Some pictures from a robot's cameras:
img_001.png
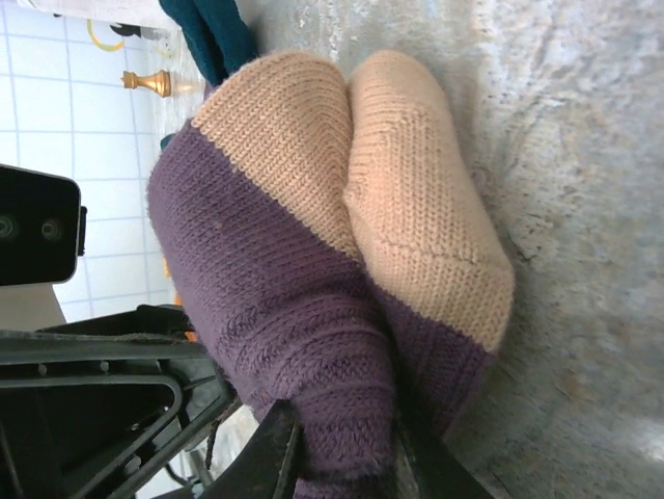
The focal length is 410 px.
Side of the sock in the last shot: right.
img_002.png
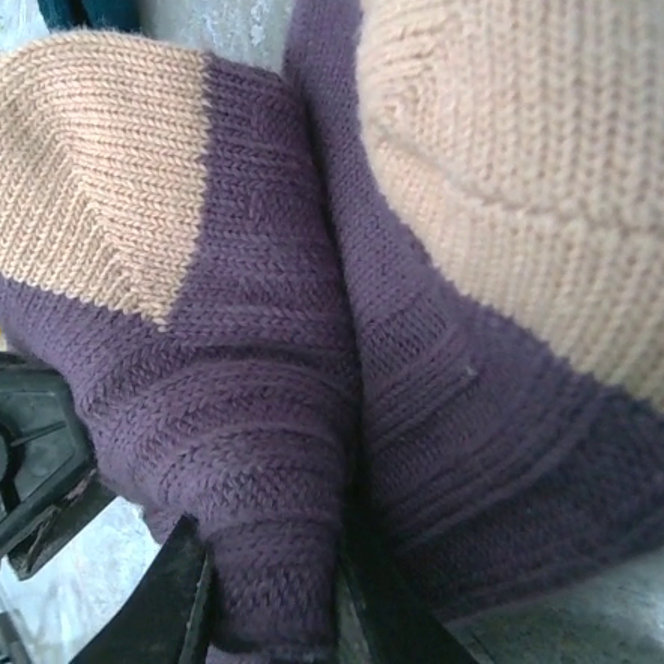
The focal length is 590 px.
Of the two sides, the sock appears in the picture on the left.
